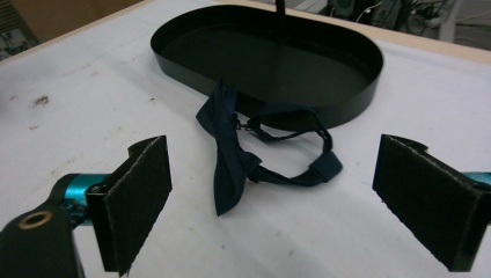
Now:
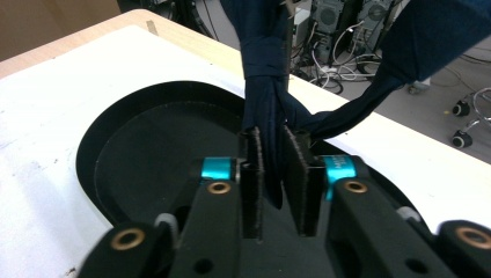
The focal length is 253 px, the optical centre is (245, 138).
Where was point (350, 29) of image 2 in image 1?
[367, 10]
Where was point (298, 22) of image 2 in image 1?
[317, 11]
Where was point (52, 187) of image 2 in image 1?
[134, 70]
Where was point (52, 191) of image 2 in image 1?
[134, 72]
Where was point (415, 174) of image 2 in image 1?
[384, 46]
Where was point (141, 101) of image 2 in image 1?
[187, 22]
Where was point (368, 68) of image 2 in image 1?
hidden
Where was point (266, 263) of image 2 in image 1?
[273, 88]
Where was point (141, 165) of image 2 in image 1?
[190, 56]
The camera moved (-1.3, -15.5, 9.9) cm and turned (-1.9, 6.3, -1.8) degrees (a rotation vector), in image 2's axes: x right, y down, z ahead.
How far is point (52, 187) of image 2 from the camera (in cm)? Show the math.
Match in image 1: (134, 70)
Lens distortion: small
Without the rotation = (134, 70) rotated by (1.9, -6.3, 1.8) degrees = (100, 53)
Shift in y = 53 - 187 = -134 px
Pixels from centre = 53 - 138 = -85 px
Depth = (focal length * move down - pixels from centre * move ahead) / shift = (253 * (-15.5) - (-85) * 9.9) / (-134) = (-3921.5 - (-841.5)) / (-134) = -3080 / (-134) = 23.0 cm
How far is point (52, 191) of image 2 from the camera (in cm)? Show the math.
Match in image 1: (134, 72)
Lens distortion: small
Without the rotation = (134, 72) rotated by (1.9, -6.3, 1.8) degrees = (100, 55)
Shift in y = 55 - 191 = -136 px
Pixels from centre = 55 - 138 = -83 px
Depth = (focal length * move down - pixels from centre * move ahead) / shift = (253 * (-15.5) - (-83) * 9.9) / (-136) = (-3921.5 - (-821.7)) / (-136) = -3099.8 / (-136) = 22.8 cm
